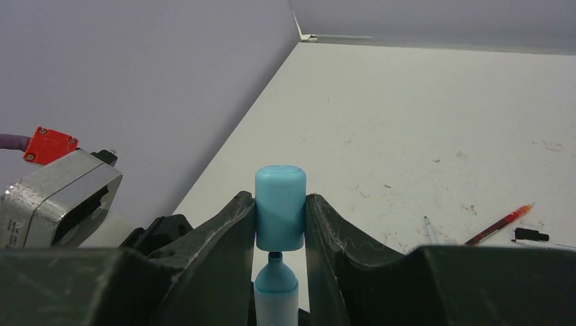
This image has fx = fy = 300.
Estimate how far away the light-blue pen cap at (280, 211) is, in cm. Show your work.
True size ≈ 3.8 cm
Edges: (280, 165), (280, 250)
Size in pixels = 250 - 165 = 85 px
Distance = focal length · true size / size in pixels = 300 · 3.8 / 85 = 13.4 cm
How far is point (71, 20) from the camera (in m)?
0.43
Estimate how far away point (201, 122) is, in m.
0.67
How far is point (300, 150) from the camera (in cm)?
61.4
